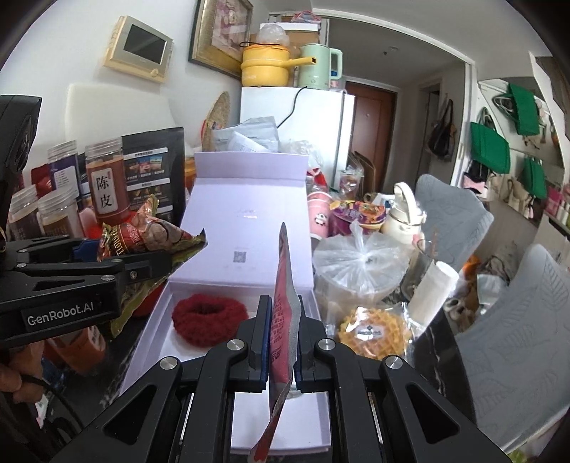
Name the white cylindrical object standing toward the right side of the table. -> It looks like a roll of paper towels.
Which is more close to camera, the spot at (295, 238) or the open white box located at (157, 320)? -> open white box located at (157, 320)
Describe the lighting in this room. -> Bright and fairly even
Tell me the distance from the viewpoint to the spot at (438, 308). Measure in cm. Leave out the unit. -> 26.6
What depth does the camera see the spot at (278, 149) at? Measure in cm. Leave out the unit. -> 52.3
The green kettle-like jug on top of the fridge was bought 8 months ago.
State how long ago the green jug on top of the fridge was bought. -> 8 months ago
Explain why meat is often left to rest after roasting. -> Resting helps the meat keep more of its juices when it is cut.
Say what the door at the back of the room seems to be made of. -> It seems to be made of brown wood.
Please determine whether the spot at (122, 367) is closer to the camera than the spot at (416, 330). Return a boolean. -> true
